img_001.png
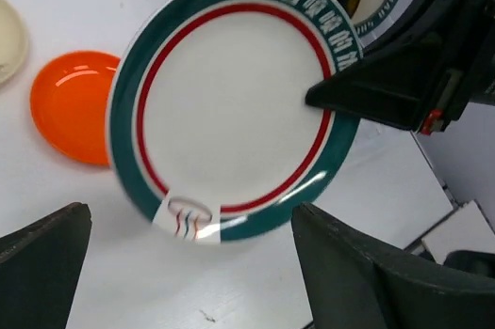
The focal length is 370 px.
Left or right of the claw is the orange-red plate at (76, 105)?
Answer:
left
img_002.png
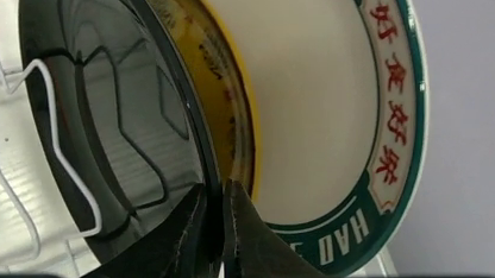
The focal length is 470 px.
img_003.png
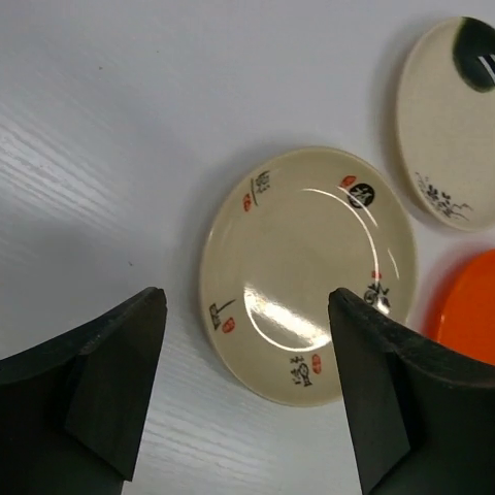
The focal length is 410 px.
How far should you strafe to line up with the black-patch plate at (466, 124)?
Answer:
right by 15.9 cm
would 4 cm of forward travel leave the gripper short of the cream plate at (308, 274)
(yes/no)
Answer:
yes
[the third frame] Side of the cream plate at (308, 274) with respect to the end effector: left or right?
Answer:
right
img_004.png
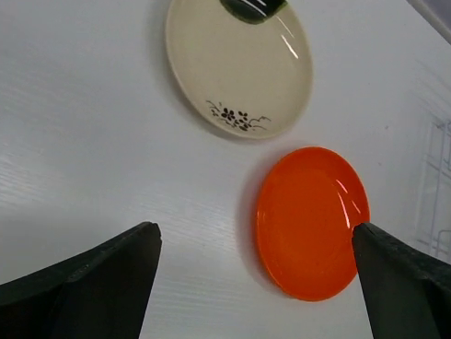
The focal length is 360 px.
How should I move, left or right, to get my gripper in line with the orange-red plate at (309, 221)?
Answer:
right
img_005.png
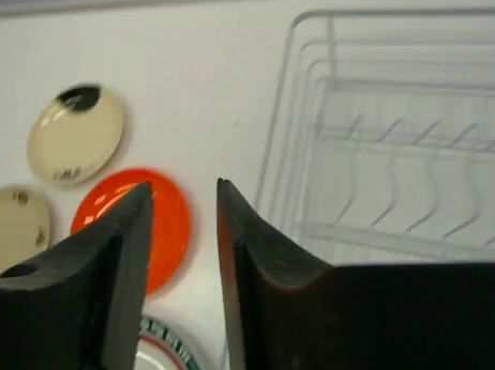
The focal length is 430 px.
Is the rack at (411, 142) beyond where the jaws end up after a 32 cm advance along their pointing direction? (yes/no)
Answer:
no
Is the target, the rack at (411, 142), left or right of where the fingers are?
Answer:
right
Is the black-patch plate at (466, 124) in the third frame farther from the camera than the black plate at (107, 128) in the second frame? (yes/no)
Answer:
yes
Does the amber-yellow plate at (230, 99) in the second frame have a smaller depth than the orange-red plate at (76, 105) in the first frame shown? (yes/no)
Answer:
yes
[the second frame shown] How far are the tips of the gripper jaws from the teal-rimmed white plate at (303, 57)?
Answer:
8.3 cm
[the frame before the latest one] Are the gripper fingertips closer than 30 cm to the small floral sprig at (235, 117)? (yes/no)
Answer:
yes
